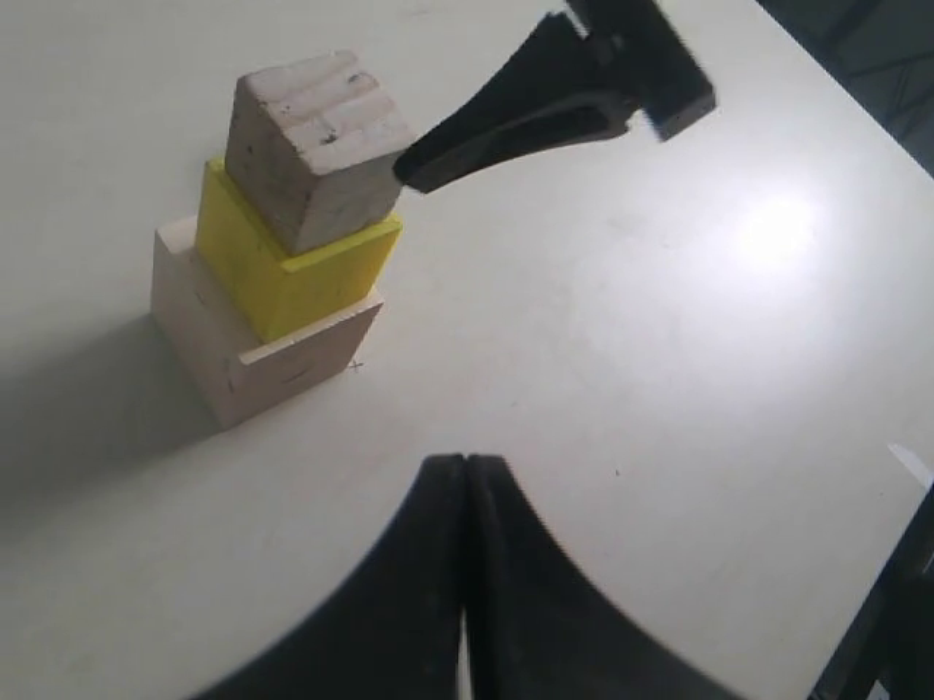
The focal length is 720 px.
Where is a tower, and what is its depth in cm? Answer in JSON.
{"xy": [276, 248], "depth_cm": 27.9}
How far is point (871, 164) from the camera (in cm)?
75.9
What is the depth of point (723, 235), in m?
0.61
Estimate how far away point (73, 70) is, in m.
0.45
